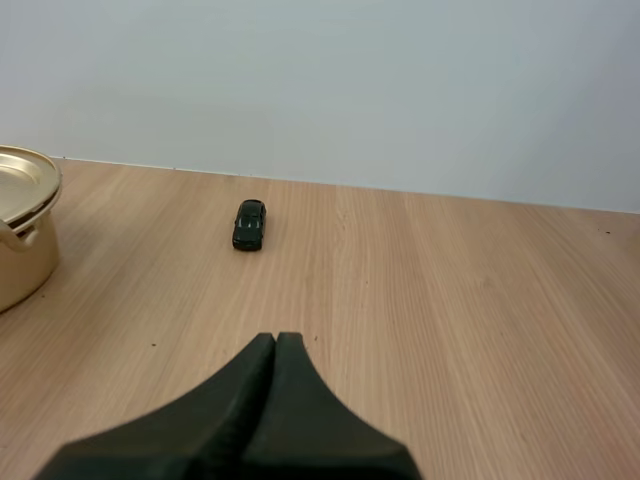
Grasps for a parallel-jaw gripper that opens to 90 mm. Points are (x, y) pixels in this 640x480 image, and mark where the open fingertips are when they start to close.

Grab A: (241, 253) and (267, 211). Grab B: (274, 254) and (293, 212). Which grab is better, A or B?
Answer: A

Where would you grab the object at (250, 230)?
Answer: [[225, 228], [275, 231]]

